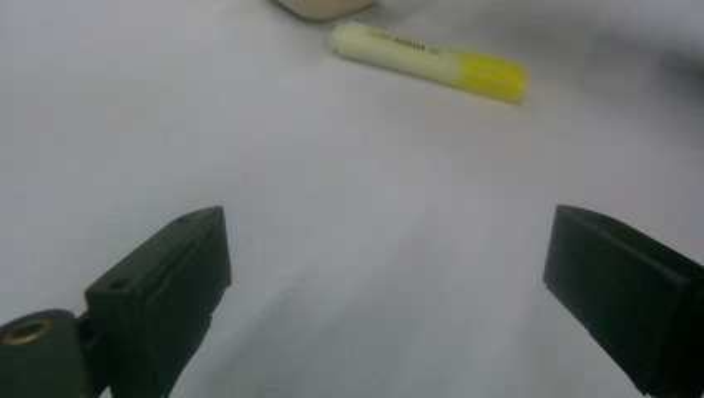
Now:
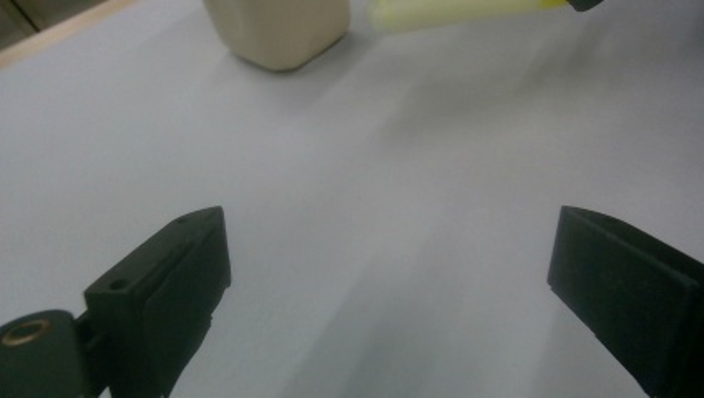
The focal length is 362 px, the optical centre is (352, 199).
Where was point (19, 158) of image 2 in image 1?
[0, 33]
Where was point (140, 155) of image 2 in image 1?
[145, 62]
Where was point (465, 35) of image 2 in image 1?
[490, 33]
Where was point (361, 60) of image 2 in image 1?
[388, 30]
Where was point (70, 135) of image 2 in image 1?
[67, 25]
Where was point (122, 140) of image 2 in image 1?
[126, 44]
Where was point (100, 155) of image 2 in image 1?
[100, 52]
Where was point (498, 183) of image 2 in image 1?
[507, 166]
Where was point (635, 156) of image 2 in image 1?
[629, 170]
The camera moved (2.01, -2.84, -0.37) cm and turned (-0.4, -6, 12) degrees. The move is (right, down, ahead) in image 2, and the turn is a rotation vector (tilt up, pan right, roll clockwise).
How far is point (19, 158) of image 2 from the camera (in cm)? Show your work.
Same point in image 1: (0, 33)
Lens distortion: small
With the camera's turn undone = (0, 33) rotated by (0.4, 6, -12) degrees = (43, 112)
Disparity in y = 112 − 158 = -46 px
Pixels from centre = 112 − 199 = -87 px
Depth = (focal length × move down − pixels from centre × move ahead) ÷ disparity = (362 × (-2.84) − (-87) × (-0.37)) ÷ (-46) = (-1028.08 − 32.19) ÷ (-46) = -1060.27 ÷ (-46) = 23.0 cm
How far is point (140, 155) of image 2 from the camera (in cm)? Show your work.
Same point in image 1: (145, 62)
Lens distortion: small
With the camera's turn undone = (145, 62) rotated by (0.4, 6, -12) degrees = (170, 107)
Disparity in y = 107 − 155 = -48 px
Pixels from centre = 107 − 199 = -92 px
Depth = (focal length × move down − pixels from centre × move ahead) ÷ disparity = (362 × (-2.84) − (-92) × (-0.37)) ÷ (-48) = (-1028.08 − 34.04) ÷ (-48) = -1062.12 ÷ (-48) = 22.1 cm
